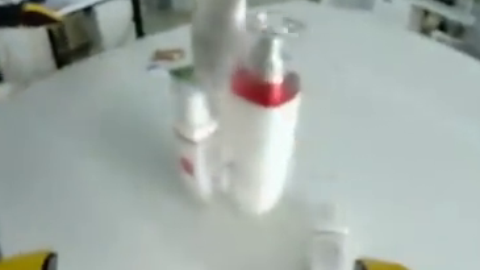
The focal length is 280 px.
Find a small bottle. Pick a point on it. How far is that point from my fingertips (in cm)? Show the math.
Where the fingertips would meet: pixel (224, 245), depth ≈ 12.8 cm
Small bottle: pixel (263, 103), depth ≈ 16.9 cm
Forward = object depth − fingertip depth = 16.9 − 12.8 = 4.1 cm
Right of the fingertips ≈ 2.7 cm
Down from the fingertips ≈ -7.3 cm
Total distance = √(forward² + right² + down²) = √(4.1² + 2.7² + (-7.3)²) = 8.8 cm
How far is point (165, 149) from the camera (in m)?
0.32
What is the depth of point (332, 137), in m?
0.32
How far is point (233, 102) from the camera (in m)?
0.19
